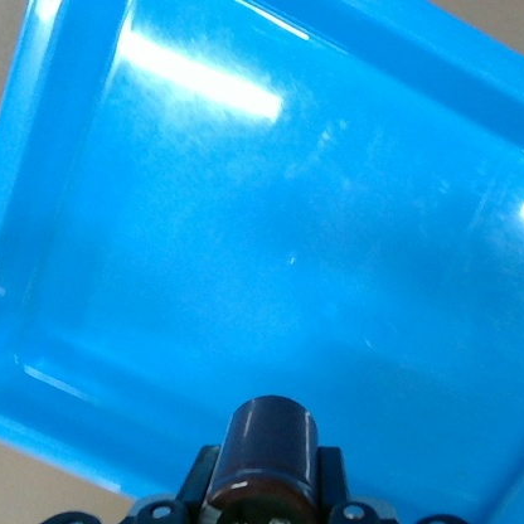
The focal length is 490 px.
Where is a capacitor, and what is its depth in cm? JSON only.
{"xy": [262, 479], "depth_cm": 12.0}
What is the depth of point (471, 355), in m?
0.255
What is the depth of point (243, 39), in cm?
21.3
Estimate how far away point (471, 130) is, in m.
0.221
